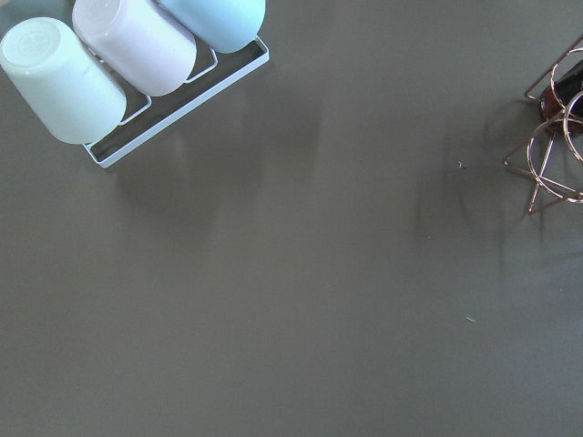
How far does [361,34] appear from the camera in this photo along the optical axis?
1.656ft

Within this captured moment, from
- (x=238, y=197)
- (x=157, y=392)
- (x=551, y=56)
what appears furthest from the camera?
(x=551, y=56)

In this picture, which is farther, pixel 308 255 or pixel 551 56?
pixel 551 56

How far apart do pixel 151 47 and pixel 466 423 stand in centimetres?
44.2

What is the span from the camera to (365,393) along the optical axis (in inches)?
16.03

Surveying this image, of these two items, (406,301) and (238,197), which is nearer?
(406,301)

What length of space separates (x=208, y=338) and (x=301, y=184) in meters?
0.186

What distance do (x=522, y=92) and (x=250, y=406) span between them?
17.81 inches

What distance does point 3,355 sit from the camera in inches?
16.39

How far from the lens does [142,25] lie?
0.336 m

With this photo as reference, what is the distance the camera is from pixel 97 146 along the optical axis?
18.43 inches

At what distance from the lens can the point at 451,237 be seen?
44.5 cm

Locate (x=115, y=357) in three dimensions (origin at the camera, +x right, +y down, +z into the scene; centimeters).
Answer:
(-17.4, 13.4, 41.6)

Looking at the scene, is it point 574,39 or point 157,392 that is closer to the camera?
point 157,392

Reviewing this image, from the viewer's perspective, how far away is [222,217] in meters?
0.451

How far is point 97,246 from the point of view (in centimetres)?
44.3

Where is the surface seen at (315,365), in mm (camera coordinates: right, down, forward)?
(23, 141, 413)

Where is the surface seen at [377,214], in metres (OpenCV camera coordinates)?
(0.091, -0.007, 0.451)

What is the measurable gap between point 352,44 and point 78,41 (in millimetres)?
302

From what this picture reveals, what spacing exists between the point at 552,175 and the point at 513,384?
22.6 cm

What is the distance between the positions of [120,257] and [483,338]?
0.376 metres

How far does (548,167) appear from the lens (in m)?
0.463

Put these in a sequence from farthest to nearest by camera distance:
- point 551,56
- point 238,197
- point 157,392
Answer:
point 551,56
point 238,197
point 157,392
